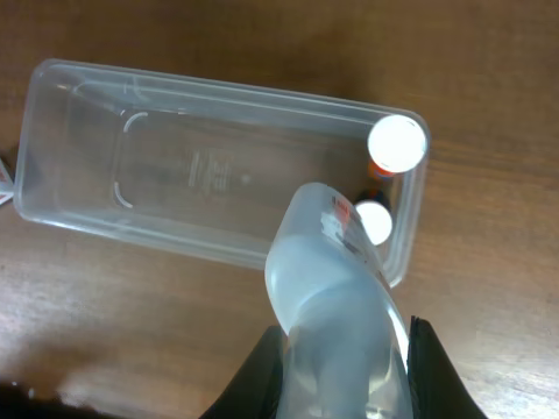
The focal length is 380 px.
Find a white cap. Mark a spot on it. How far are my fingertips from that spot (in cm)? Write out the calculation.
Where the fingertips would meet: pixel (323, 346), depth: about 9.5 cm
White cap: pixel (398, 143), depth: about 23.2 cm
Forward = object depth - fingertip depth = 23.2 - 9.5 = 13.7 cm
Right of the fingertips: about 4.6 cm
Down from the fingertips: about -7.4 cm
Straight-line distance = sqrt(forward^2 + right^2 + down^2) = sqrt(13.7^2 + 4.6^2 + (-7.4)^2) = 16.2 cm
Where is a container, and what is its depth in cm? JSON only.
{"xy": [168, 161], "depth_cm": 39.6}
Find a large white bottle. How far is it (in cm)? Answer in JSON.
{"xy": [328, 291], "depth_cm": 9.7}
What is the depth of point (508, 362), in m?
0.359
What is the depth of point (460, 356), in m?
0.364
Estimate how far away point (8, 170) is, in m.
0.415
